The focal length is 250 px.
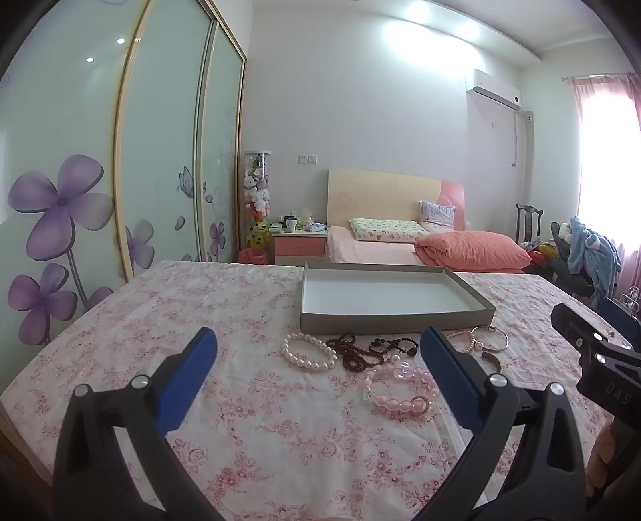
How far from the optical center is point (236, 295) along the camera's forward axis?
1.412 ft

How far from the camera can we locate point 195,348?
0.086m

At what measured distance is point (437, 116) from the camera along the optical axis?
6.859ft

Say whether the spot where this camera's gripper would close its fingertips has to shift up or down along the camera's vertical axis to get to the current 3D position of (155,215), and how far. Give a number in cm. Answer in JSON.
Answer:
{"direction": "up", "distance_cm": 27.0}

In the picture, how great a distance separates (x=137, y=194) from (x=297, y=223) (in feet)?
5.047

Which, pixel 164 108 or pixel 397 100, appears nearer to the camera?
pixel 164 108

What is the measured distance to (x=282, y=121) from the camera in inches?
83.17

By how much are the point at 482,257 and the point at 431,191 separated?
51.55 inches

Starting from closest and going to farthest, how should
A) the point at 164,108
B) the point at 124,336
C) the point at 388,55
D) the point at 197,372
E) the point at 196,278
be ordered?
the point at 197,372, the point at 124,336, the point at 196,278, the point at 164,108, the point at 388,55

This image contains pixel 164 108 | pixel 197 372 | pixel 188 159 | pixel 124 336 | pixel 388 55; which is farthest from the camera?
pixel 388 55

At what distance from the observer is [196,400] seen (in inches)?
7.97

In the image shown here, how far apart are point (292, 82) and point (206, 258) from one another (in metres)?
1.875

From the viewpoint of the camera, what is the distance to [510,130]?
2.087 meters

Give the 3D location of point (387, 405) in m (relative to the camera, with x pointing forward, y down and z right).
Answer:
(0.212, 0.146, 0.069)

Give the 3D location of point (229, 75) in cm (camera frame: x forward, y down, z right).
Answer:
(159.3, -163.3, -78.6)

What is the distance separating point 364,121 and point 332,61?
75.4cm

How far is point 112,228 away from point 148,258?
335 mm

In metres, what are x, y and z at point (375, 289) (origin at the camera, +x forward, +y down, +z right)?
(0.480, 0.055, 0.112)

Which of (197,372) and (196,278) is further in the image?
(196,278)

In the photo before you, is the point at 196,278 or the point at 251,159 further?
the point at 251,159

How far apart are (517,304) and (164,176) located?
1.534 m

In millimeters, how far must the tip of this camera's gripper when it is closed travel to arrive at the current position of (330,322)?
202

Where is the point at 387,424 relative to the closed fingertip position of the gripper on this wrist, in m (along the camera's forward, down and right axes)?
(0.063, 0.122, 0.066)

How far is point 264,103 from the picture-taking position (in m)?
2.037

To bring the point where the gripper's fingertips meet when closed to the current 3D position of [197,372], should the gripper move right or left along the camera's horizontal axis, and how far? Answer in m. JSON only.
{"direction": "left", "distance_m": 0.049}

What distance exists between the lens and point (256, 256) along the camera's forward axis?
2121mm

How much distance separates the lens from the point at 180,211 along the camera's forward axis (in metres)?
1.291
